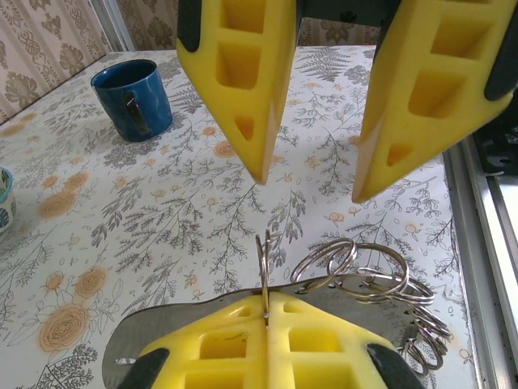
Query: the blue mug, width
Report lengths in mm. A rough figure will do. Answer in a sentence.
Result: Side to side, the width of the blue mug is about 82 millimetres.
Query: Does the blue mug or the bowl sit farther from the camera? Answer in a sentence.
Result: In this photo, of the blue mug and the bowl, the more distant one is the blue mug.
